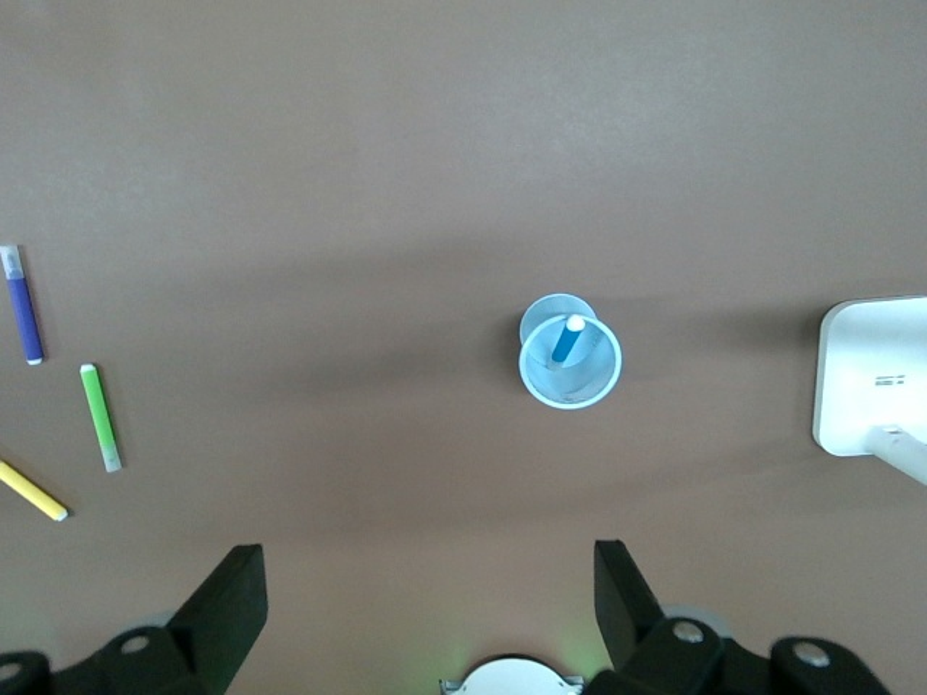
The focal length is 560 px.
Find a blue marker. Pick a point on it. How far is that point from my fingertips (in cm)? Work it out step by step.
Where the fingertips would meet: at (430, 553), depth ≈ 16.4 cm
Blue marker: at (18, 285), depth ≈ 60.7 cm
Ahead = object depth − fingertip depth = 60.7 − 16.4 = 44.3 cm
Right of the fingertips ≈ -48.0 cm
Down from the fingertips ≈ -13.0 cm
Total distance = √(ahead² + right² + down²) = √(44.3² + (-48.0)² + (-13.0)²) = 66.6 cm
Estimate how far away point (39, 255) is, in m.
0.601
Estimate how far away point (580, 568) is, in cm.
66.6
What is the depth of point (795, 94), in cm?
50.5
